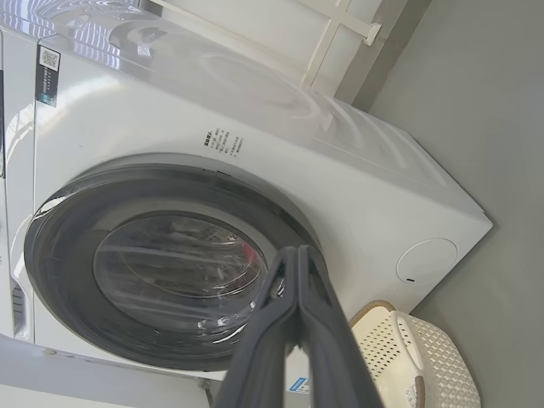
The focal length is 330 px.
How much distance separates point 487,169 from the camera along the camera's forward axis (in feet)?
1.881

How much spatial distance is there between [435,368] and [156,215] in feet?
1.408

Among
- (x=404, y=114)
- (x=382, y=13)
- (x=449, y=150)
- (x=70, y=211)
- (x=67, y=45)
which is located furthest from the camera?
(x=382, y=13)

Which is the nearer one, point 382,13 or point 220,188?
point 220,188

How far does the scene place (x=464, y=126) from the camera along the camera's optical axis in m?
0.659

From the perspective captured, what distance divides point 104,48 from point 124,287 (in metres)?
0.390

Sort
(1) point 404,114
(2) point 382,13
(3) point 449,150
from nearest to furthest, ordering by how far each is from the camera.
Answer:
(3) point 449,150 < (1) point 404,114 < (2) point 382,13

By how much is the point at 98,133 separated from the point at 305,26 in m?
0.863

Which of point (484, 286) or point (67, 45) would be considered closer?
point (67, 45)

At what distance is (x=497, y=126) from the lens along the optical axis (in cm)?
57.9

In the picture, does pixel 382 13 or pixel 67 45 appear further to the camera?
pixel 382 13

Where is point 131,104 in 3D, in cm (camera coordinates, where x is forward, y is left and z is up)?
(38.4, 16.1, 11.5)

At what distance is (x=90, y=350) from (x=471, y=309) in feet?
2.251

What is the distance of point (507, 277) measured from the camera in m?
0.478

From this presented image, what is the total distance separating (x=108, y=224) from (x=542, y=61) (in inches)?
28.93

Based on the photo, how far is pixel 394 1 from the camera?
99.3 centimetres

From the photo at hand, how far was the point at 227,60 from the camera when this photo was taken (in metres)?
0.546

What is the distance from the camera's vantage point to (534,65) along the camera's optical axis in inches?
21.16

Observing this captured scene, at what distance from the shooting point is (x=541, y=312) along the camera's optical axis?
0.418 meters

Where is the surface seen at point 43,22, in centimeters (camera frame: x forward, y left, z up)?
(38.7, 26.9, 21.4)

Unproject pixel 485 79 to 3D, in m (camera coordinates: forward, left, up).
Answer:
(0.641, -0.431, 0.253)

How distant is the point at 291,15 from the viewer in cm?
102.6

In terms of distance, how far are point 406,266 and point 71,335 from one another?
615 millimetres
